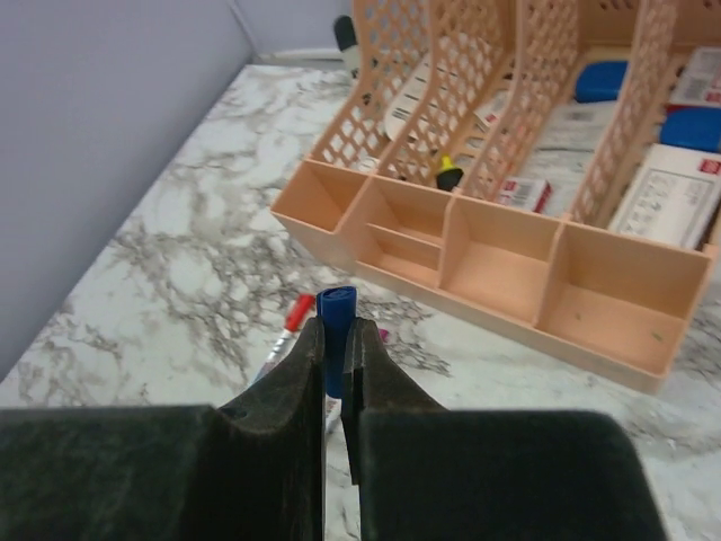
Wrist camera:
- What's the spatial distance between the surface at column 559, row 377 and the surface at column 269, row 87 (inches)? Round it. Number only.
= 23
- Who is nearer to the camera, the surface at column 154, row 194 or the surface at column 549, row 463?
= surface at column 549, row 463
- Please verify whether the lens is less than 40in from the surface at column 269, row 87. Yes or no?
= yes
- What distance is the surface at column 667, row 408 from the camera at (inches)? Round it. Number only.
= 11
- Given the surface at column 559, row 377 and the surface at column 316, row 335, return the one farther from the camera.
= surface at column 559, row 377
- distance from camera to the surface at column 196, row 179 (inches)? Round it. Number only.
= 25
